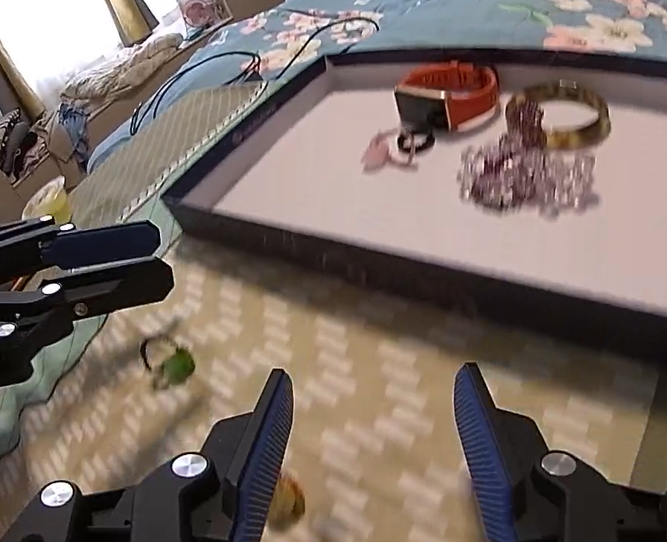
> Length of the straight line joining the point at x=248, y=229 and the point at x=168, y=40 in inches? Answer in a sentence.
The actual distance between the point at x=248, y=229 and the point at x=168, y=40 is close to 92.7 inches.
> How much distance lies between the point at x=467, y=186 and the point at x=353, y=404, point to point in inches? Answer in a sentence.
The point at x=353, y=404 lies at a distance from the point at x=467, y=186 of about 4.9 inches.
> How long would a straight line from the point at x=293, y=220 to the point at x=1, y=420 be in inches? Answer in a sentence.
In the real scene, the point at x=293, y=220 and the point at x=1, y=420 are separated by 9.3 inches, point to point.
